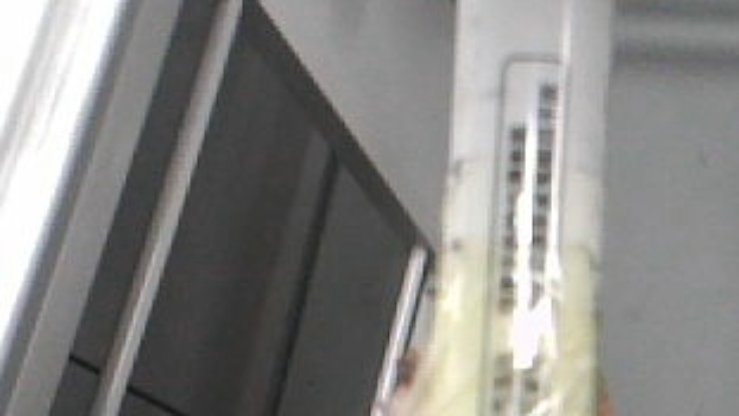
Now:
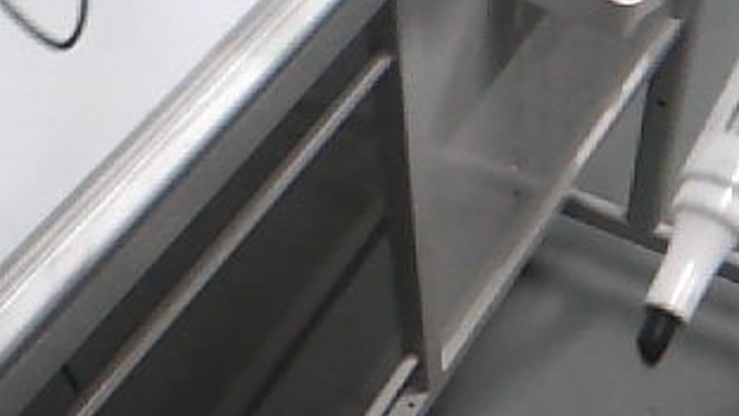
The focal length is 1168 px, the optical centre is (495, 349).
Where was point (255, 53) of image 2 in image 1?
[49, 141]
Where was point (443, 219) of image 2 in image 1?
[391, 109]
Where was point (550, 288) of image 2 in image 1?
hidden
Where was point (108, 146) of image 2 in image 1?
out of view
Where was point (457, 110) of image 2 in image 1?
out of view
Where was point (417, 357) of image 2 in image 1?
[422, 249]
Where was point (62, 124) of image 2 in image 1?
out of view
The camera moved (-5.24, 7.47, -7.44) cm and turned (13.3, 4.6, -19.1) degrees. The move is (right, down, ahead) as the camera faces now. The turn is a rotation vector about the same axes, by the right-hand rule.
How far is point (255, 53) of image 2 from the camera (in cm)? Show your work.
In image 1: (49, 141)
Lens distortion: small
With the camera's turn undone = (49, 141) rotated by (-13.3, -4.6, 19.1) degrees = (3, 257)
Parallax in x = 3 − 255 = -252 px
Pixels from centre = 3 − 495 = -492 px
Depth = (focal length × move right − pixels from centre × move ahead) / parallax = (1168 × (-5.24) − (-492) × (-7.44)) / (-252) = (-6120.32 − 3660.48) / (-252) = -9780.8 / (-252) = 38.8 cm
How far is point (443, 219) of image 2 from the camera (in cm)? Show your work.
In image 1: (391, 109)
Lens distortion: small
With the camera's turn undone = (391, 109) rotated by (-13.3, -4.6, 19.1) degrees = (339, 342)
Parallax in y = 342 − 219 = 123 px
Pixels from centre = 342 − 349 = -7 px
Depth = (focal length × move down − pixels from centre × move ahead) / parallax = (1168 × 7.47 − (-7) × (-7.44)) / 123 = (8724.96 − 52.08) / 123 = 8672.88 / 123 = 70.5 cm
